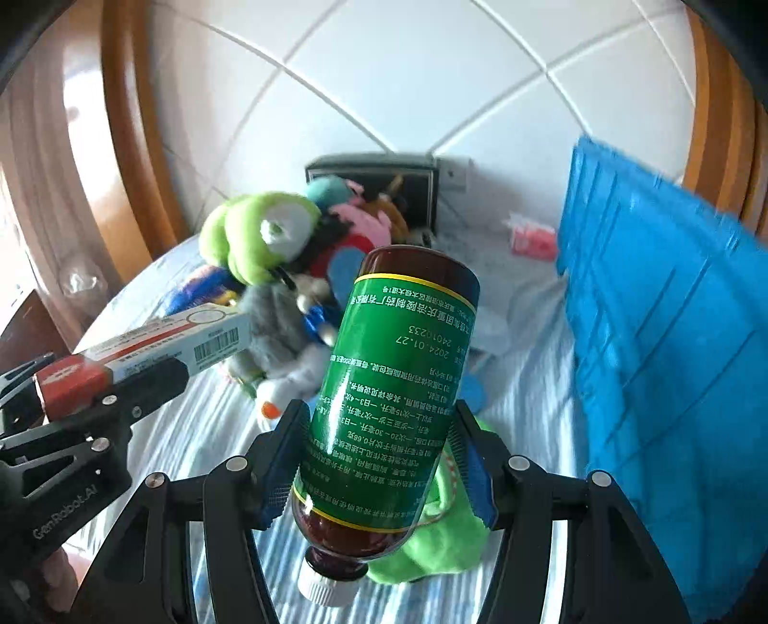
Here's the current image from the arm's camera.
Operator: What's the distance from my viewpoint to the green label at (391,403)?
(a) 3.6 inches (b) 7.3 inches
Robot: (a)
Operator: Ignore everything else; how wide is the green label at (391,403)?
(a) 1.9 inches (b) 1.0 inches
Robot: (a)
